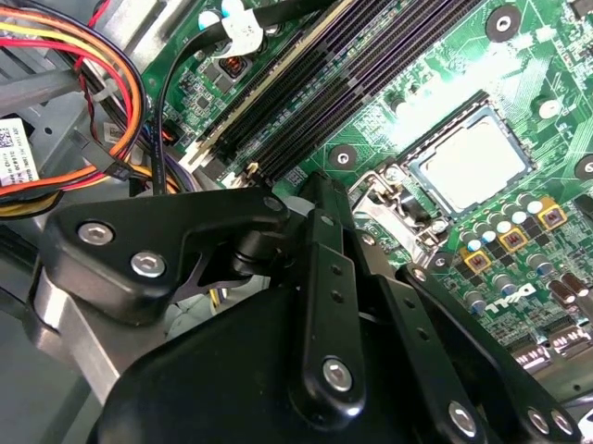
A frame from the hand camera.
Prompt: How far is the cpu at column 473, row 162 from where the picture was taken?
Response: 15.2 centimetres

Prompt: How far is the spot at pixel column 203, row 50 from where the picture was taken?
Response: 13.8 centimetres

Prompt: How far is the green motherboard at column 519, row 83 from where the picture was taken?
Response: 14.2 centimetres

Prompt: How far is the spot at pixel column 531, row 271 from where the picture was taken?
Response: 18.7 centimetres

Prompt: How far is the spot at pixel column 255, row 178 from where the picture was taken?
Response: 15.9 centimetres

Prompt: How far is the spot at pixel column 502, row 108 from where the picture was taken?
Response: 14.6 centimetres

